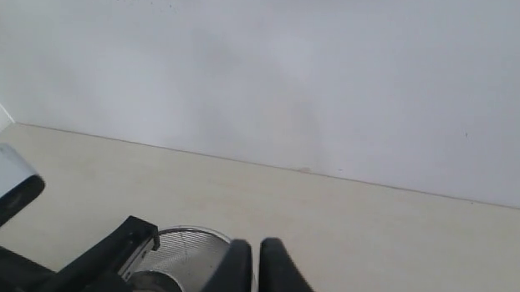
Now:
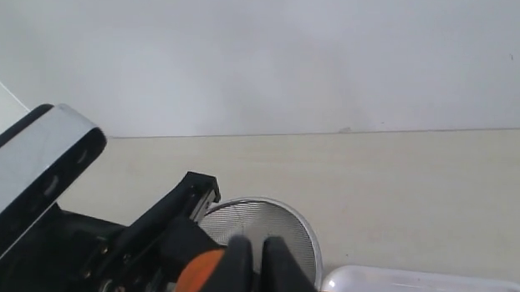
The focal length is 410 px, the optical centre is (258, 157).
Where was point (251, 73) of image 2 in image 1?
[221, 99]
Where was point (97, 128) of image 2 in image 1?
[35, 175]
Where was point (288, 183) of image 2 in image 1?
[240, 214]
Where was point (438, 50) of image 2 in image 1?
[400, 115]
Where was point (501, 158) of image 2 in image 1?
[442, 226]
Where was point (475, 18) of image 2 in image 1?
[437, 94]
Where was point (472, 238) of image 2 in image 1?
out of view
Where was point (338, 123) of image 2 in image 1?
[298, 162]
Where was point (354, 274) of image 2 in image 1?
out of view
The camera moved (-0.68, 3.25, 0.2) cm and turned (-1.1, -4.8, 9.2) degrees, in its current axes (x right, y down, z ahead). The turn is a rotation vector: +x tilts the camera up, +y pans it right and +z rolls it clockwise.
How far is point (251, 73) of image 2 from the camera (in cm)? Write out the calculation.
Same point in image 1: (221, 99)
Lens distortion: small
With the camera's turn undone = (221, 99) rotated by (1.1, 4.8, -9.2) degrees = (246, 95)
Shift in y = 95 - 73 = 22 px
Pixels from centre = 95 - 157 = -62 px
Depth = (focal length × move down - pixels from centre × move ahead) / shift = (410 × 3.25 - (-62) × 0.2) / 22 = (1332.5 - (-12.4)) / 22 = 1344.9 / 22 = 61.1 cm
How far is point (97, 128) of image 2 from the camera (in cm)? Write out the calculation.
Same point in image 1: (35, 175)
Lens distortion: small
With the camera's turn undone = (35, 175) rotated by (1.1, 4.8, -9.2) degrees = (83, 198)
Shift in y = 198 - 128 = 70 px
Pixels from centre = 198 - 157 = 41 px
Depth = (focal length × move down - pixels from centre × move ahead) / shift = (410 × 3.25 - 41 × 0.2) / 70 = (1332.5 - 8.2) / 70 = 1324.3 / 70 = 18.9 cm
